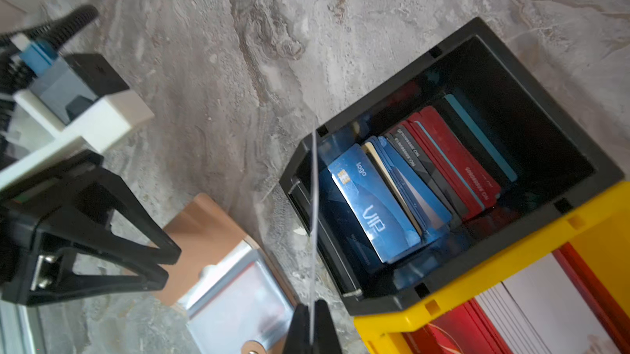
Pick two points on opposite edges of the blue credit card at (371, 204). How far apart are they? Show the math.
Actual size ≈ 3.6 cm
Endpoints: (355, 215), (390, 192)
Apparent size = sqrt((390 - 355)^2 + (215 - 192)^2) = 42 px
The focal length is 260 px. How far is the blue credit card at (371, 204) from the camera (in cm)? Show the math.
Depth = focal length * actual size / apparent size = 260 * 3.6 / 42 = 22.3 cm
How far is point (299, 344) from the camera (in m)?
0.07
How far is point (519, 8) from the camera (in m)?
0.24
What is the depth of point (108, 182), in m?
0.20
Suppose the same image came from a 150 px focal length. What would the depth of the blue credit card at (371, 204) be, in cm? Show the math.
Depth = focal length * actual size / apparent size = 150 * 3.6 / 42 = 12.9 cm
